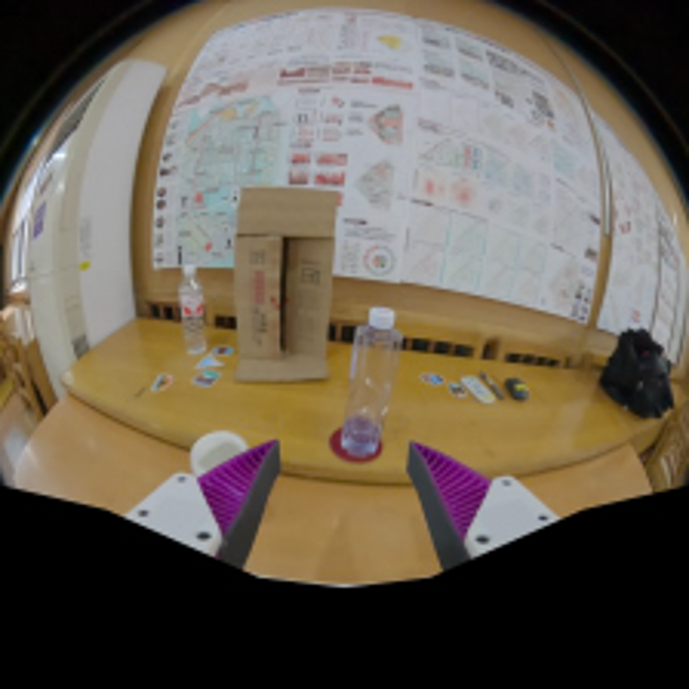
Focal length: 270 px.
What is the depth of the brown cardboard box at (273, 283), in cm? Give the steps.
True size: about 21.8 cm
Opposite edges: (236, 282), (332, 287)
Size in the image = sqrt((332 - 236)^2 + (287 - 282)^2) = 96 px
Distance = focal length * true size / size in the image = 270 * 21.8 / 96 = 61.3 cm
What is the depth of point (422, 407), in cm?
54.9
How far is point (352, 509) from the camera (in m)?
0.36
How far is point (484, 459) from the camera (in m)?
0.41
